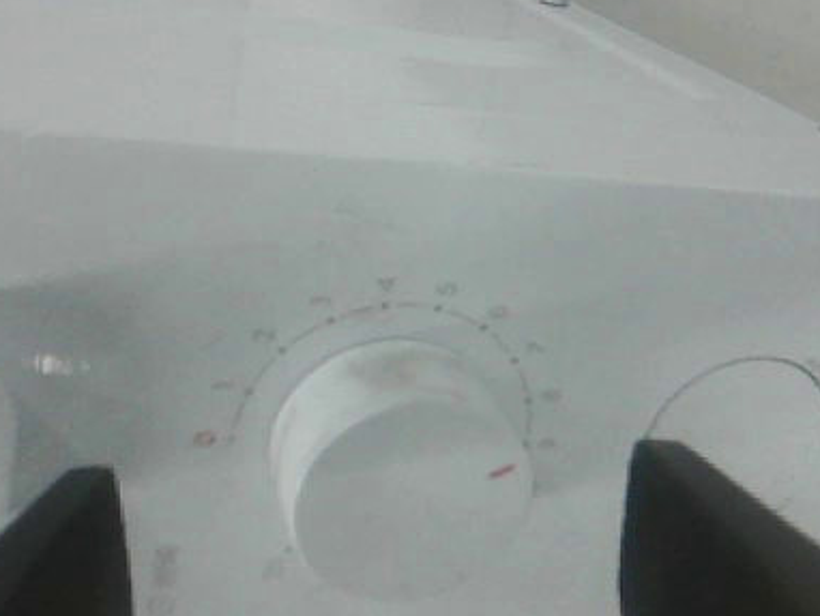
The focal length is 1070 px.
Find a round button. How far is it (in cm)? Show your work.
Pixel: (398, 458)
Edges: (323, 363), (465, 578)
Size in the image = √((465 − 323)² + (578 − 363)²) = 258 px
Physical size ≈ 3.9 cm
Depth = focal length × physical size / size in the image = 1070 × 3.9 / 258 = 16.2 cm
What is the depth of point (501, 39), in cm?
25.6
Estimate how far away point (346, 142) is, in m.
0.15
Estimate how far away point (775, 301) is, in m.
0.17
